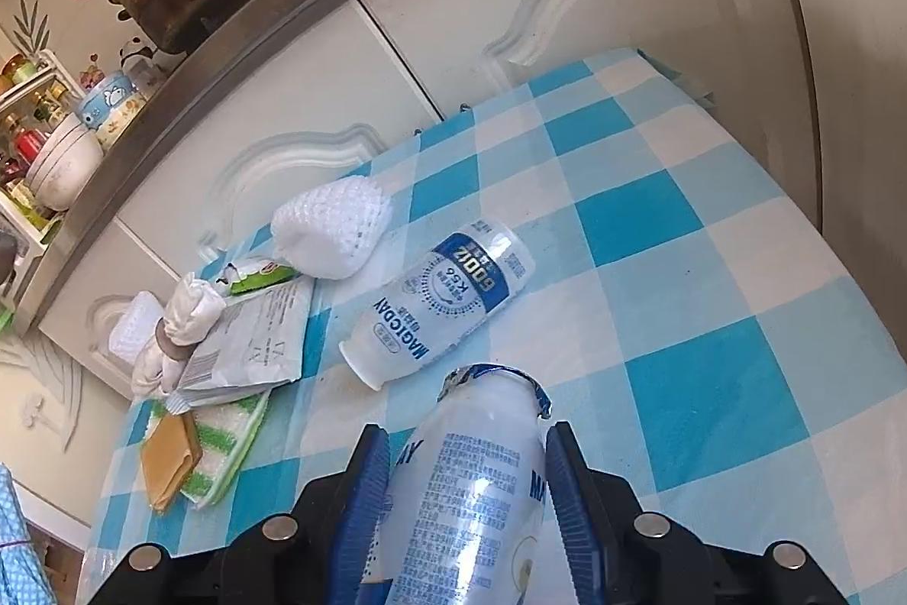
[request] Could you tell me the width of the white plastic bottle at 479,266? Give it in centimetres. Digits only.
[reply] 4.0
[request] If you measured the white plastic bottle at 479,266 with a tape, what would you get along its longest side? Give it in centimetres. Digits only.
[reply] 9.7
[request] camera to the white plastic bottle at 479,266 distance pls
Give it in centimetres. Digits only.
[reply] 21.0
